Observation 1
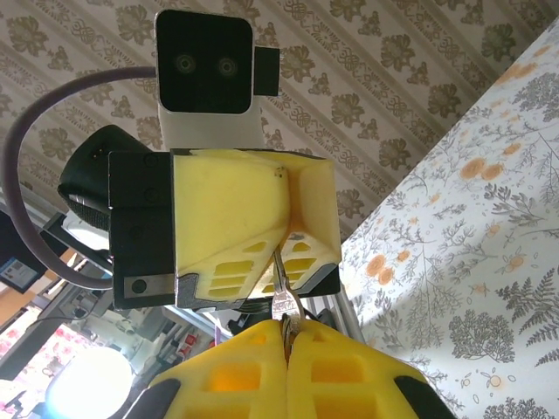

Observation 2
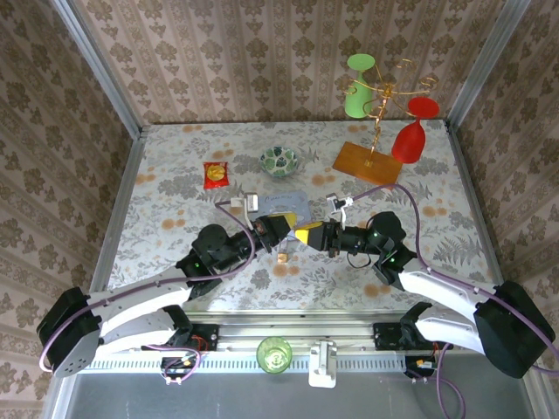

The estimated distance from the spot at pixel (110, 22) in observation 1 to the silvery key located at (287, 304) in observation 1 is 71 cm.
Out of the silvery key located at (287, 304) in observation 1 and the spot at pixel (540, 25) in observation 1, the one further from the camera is the spot at pixel (540, 25) in observation 1.
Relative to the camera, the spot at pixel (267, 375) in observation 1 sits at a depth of 6 cm.
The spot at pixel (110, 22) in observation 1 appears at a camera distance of 61 cm.
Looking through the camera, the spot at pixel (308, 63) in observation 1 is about 65 cm away.
